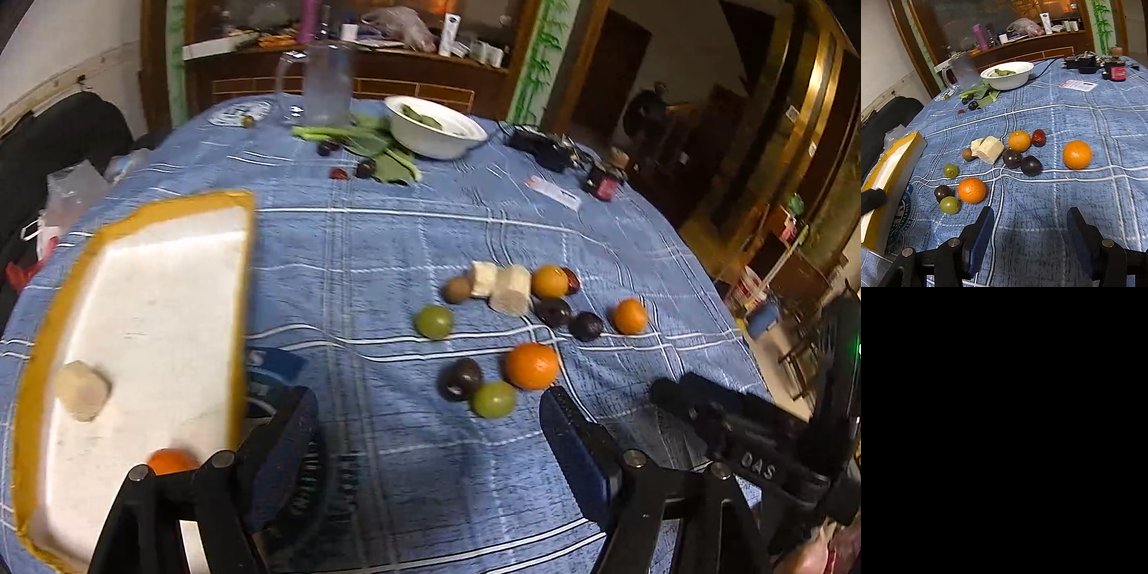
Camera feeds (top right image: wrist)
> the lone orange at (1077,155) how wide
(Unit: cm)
3.5 centimeters
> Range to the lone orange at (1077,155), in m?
0.183 meters
